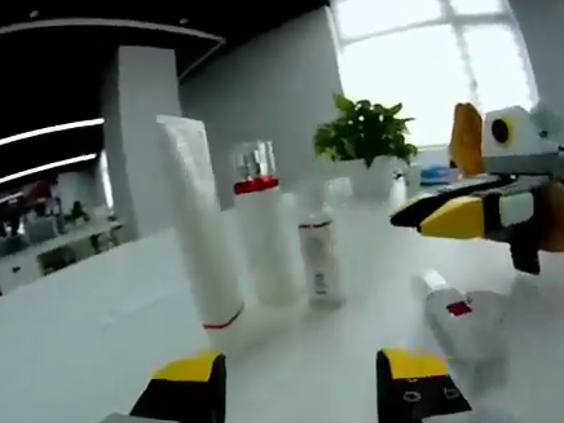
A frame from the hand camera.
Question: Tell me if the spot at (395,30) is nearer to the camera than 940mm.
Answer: No

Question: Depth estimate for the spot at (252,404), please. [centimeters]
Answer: ~14.3cm

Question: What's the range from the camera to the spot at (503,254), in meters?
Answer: ~0.261m

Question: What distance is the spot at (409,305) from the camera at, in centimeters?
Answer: ~22.1cm

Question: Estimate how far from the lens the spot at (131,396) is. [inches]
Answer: ~6.0in

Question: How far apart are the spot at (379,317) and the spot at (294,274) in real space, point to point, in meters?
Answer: ~0.106m

